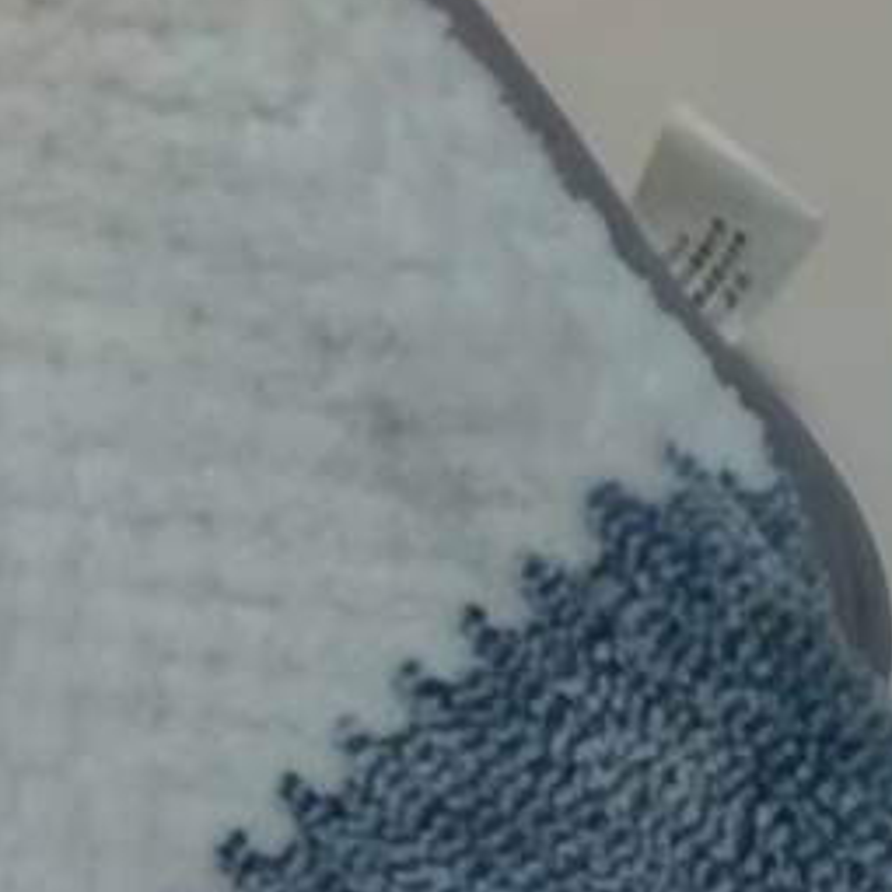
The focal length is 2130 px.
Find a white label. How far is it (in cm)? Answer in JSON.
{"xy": [729, 218], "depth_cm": 23.2}
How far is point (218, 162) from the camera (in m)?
0.20
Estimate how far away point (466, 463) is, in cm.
20.3
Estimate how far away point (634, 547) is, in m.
0.20
